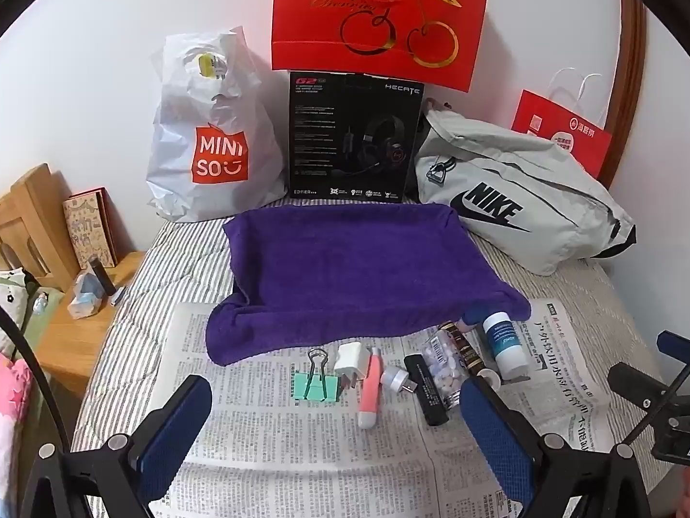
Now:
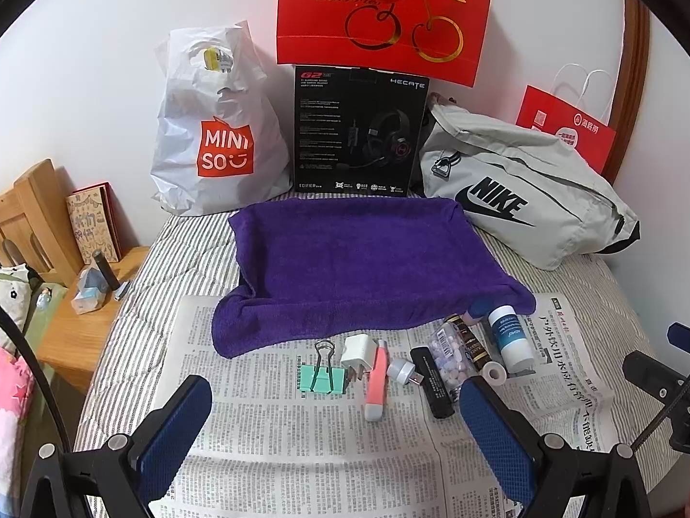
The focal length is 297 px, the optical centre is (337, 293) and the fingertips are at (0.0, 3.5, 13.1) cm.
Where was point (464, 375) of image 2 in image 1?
[459, 382]
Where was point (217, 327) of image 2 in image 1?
[211, 334]
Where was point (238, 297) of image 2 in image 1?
[232, 305]
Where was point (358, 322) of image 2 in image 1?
[352, 329]
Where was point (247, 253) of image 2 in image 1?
[242, 260]
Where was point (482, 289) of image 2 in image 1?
[476, 296]
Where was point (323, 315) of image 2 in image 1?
[316, 322]
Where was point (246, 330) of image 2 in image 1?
[240, 338]
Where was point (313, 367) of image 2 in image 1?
[307, 375]
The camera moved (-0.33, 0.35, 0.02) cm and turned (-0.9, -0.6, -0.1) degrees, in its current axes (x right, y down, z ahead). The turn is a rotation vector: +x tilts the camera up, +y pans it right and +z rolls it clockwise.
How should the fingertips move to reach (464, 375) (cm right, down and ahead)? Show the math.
Match in image 1: (459, 382)
Lens distortion: too large to triangulate
Estimated depth ≈ 27.4 cm
Right of the camera ≈ 13.0 cm
Down from the camera ≈ 8.4 cm
Offset = (right, down, depth) − fingertips = (13.0, 8.4, 27.4) − (0.0, 3.5, 13.1) = (13.0, 4.9, 14.3) cm
Between the fingers? no
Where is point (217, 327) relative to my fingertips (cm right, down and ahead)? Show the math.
Match in image 1: (211, 334)
Lens distortion: small
With the camera's turn undone = (211, 334) rotated by (0.9, 0.6, 0.1) degrees = (215, 329)
Shift in x = 215 − 217 = -2 px, too small to triangulate
Estimated depth ≈ 27.6 cm
Right of the camera ≈ -11.9 cm
Down from the camera ≈ 3.3 cm
Offset = (right, down, depth) − fingertips = (-11.9, 3.3, 27.6) − (0.0, 3.5, 13.1) = (-11.9, -0.2, 14.5) cm
Between the fingers? no
